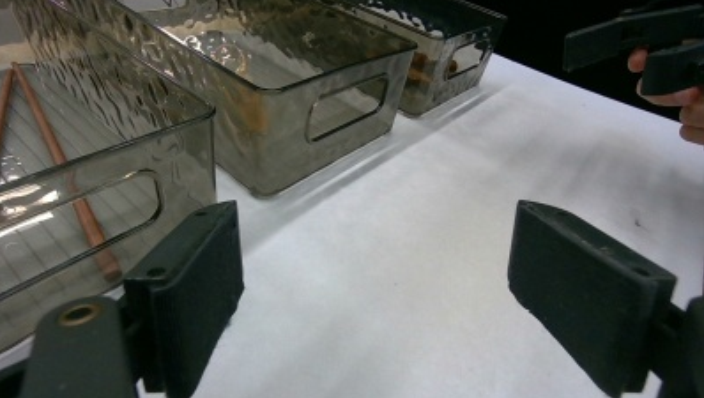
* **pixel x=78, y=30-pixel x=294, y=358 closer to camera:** pixel x=294, y=358
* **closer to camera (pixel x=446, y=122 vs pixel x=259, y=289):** pixel x=259, y=289
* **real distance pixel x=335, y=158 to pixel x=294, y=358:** 152 mm
